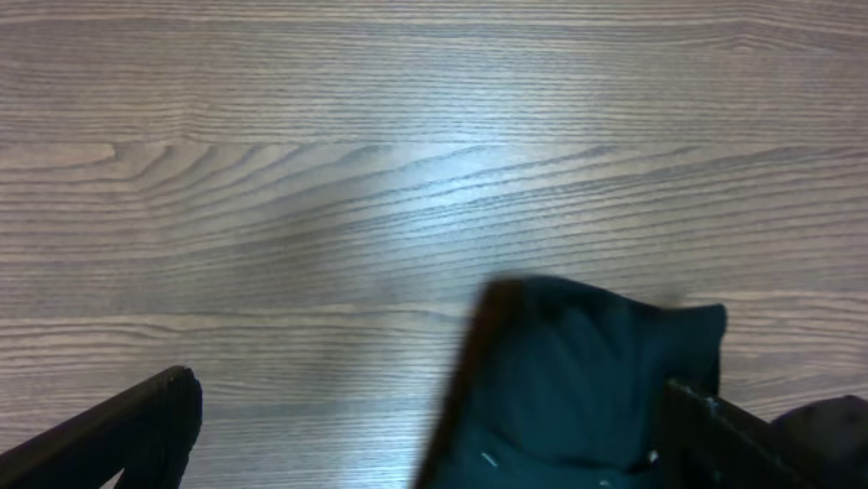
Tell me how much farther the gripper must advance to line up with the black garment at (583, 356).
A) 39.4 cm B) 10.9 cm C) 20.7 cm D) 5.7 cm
C)
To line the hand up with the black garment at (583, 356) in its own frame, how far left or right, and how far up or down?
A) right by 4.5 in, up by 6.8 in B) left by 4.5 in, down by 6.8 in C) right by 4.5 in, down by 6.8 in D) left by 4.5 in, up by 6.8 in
C)
